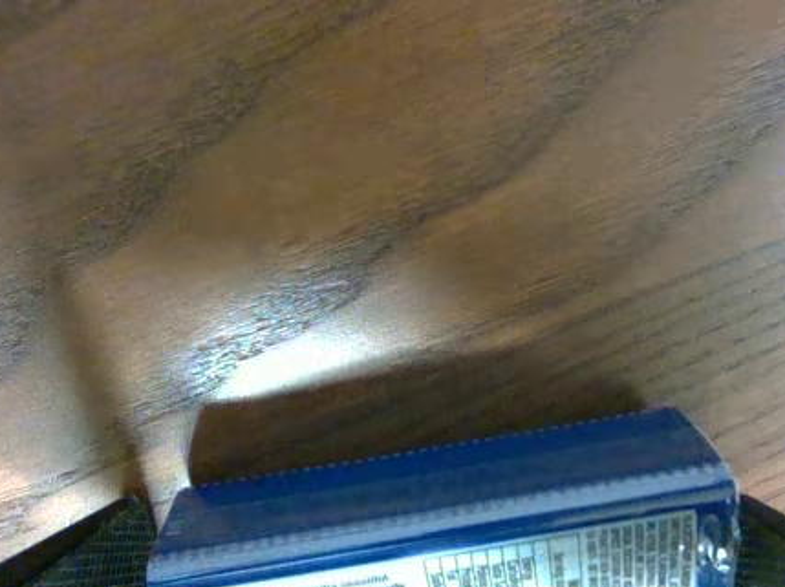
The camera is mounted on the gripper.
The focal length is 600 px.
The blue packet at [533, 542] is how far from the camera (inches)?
Around 3.0in.
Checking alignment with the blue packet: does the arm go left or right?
My answer: right.
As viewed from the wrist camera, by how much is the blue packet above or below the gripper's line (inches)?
Go 0.5in up.
